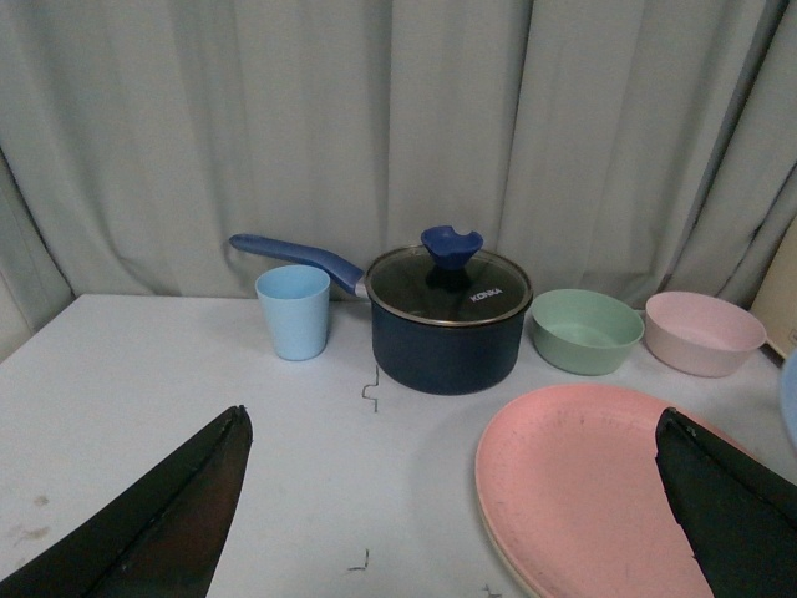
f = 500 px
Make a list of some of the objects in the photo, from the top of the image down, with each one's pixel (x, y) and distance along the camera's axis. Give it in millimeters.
1. dark blue saucepan: [353, 285], 542 mm
2. light blue cup: [294, 299], 491 mm
3. green bowl: [580, 332], 596 mm
4. pink bowl: [691, 333], 599 mm
5. pink plate: [570, 493], 386 mm

